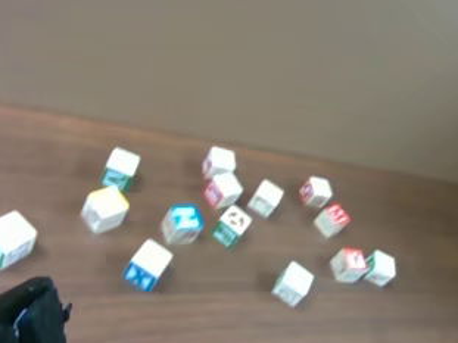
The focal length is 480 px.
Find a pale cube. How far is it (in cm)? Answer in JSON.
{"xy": [8, 234], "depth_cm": 39.9}
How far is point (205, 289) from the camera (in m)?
0.493
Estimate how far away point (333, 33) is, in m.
0.602
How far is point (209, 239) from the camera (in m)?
0.545
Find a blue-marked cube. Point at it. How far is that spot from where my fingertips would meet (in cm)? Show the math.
Where the fingertips would meet: at (290, 302), depth ≈ 9.5 cm
Blue-marked cube: at (181, 227), depth ≈ 50.0 cm
Forward = object depth - fingertip depth = 50.0 - 9.5 = 40.5 cm
Right of the fingertips ≈ -11.7 cm
Down from the fingertips ≈ 6.4 cm
Distance = sqrt(forward^2 + right^2 + down^2) = sqrt(40.5^2 + (-11.7)^2 + 6.4^2) = 42.6 cm
